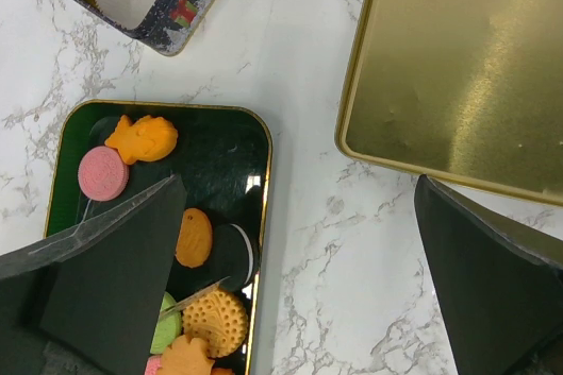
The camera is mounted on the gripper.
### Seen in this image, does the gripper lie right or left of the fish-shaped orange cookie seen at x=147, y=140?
right

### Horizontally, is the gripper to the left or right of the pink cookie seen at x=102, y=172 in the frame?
right

